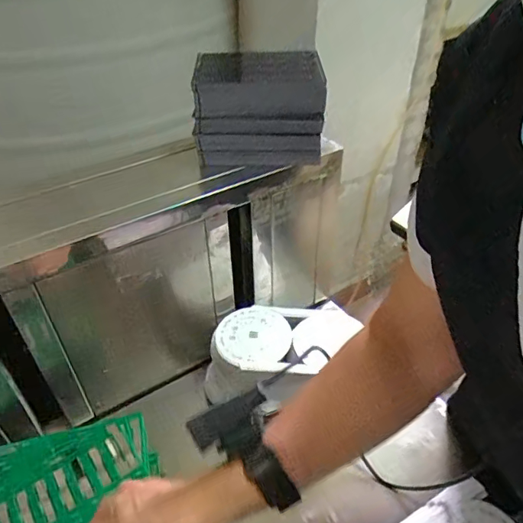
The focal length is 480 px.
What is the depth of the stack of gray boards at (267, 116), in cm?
57.2
